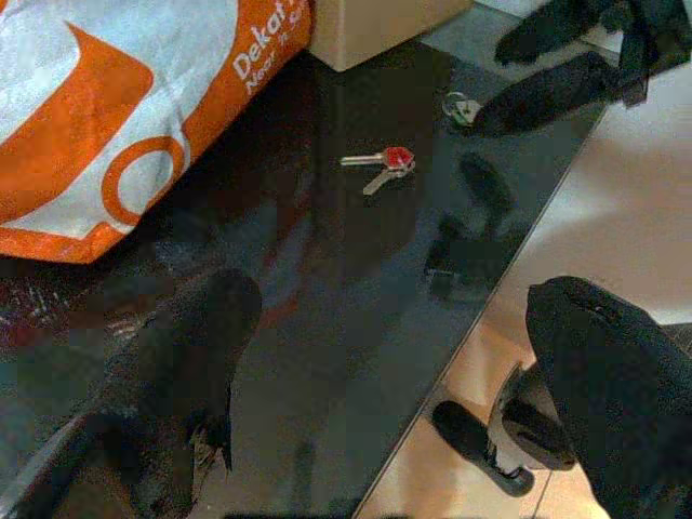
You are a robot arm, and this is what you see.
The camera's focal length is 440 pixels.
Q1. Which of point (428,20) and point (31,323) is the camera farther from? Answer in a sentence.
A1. My answer is point (428,20).

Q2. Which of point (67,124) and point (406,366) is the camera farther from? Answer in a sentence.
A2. My answer is point (406,366).

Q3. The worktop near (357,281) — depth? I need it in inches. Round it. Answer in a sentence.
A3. Its depth is about 11 inches.

